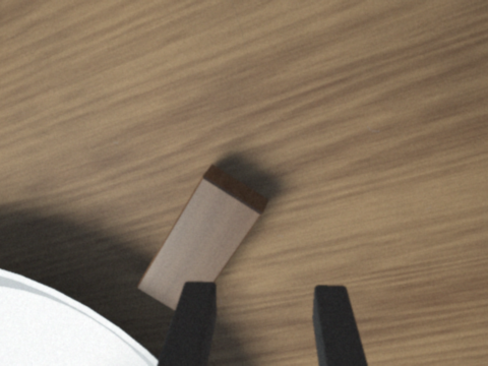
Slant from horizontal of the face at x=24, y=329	0°
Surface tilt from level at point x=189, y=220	0°
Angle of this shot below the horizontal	62°
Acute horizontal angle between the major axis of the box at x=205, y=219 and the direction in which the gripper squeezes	60°
